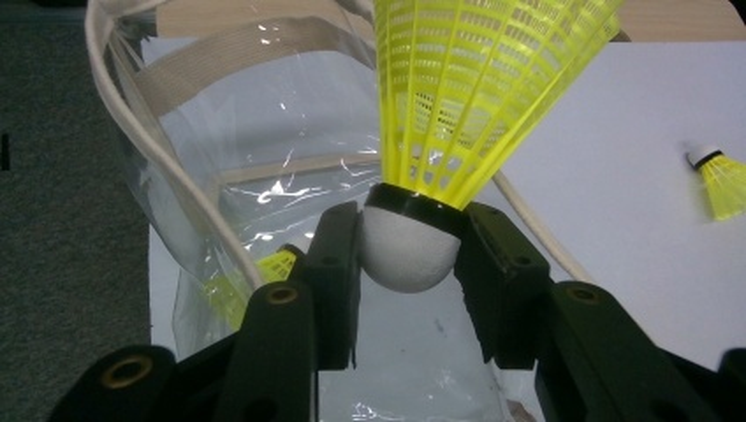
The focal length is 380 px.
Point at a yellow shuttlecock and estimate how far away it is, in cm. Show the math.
Location: (722, 171)
Opposite edges: (710, 146), (739, 213)
Size in the image = √((739 - 710)² + (213 - 146)²) = 73 px
Real size ≈ 7.8 cm
Depth = focal length · real size / size in the image = 380 · 7.8 / 73 = 40.6 cm
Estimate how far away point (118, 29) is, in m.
0.171
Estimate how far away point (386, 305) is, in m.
0.309
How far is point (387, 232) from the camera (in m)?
0.092
